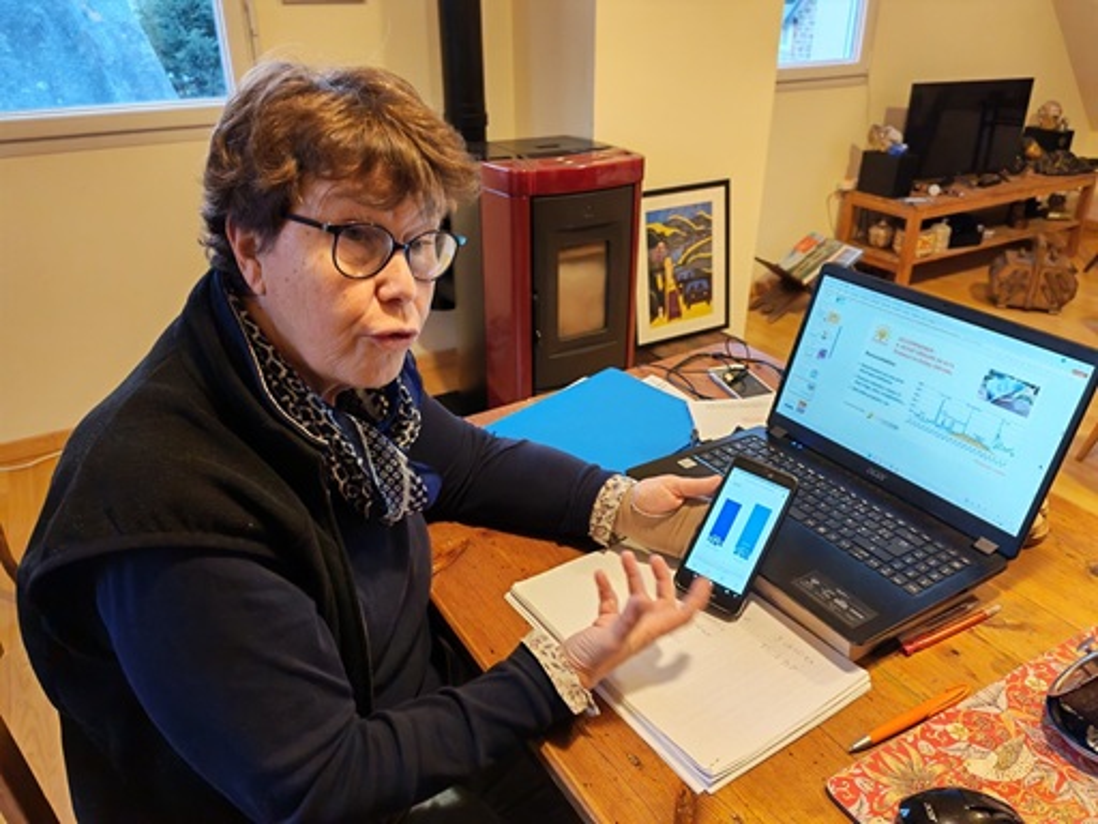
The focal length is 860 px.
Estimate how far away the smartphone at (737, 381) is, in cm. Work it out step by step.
Edges: (708, 371), (774, 391)
Physical size across the line of sight: about 11.1 cm
Size in the image = sqrt((774 - 708)^2 + (391 - 371)^2) = 69 px
Distance = focal length * physical size / size in the image = 860 * 11.1 / 69 = 138.3 cm
